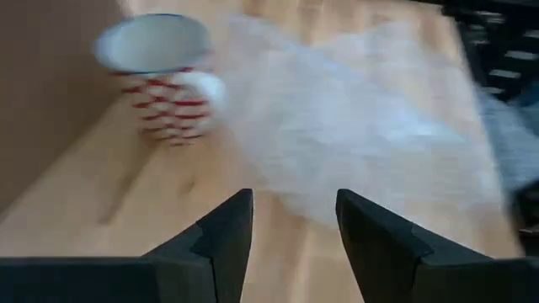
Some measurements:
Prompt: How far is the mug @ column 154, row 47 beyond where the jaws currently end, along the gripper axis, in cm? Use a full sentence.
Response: Counting only the direction the gripper points, the mug @ column 154, row 47 is ahead of the jaw tips by 16.8 cm.

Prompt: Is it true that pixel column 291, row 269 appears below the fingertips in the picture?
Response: Yes.

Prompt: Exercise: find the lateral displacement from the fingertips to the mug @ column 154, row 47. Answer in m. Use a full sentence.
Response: Lining my fingers up with the mug @ column 154, row 47 takes a sideways move of 0.117 m left.

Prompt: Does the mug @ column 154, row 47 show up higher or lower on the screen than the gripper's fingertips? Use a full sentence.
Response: In the image, the mug @ column 154, row 47 appears higher than the gripper's fingertips.

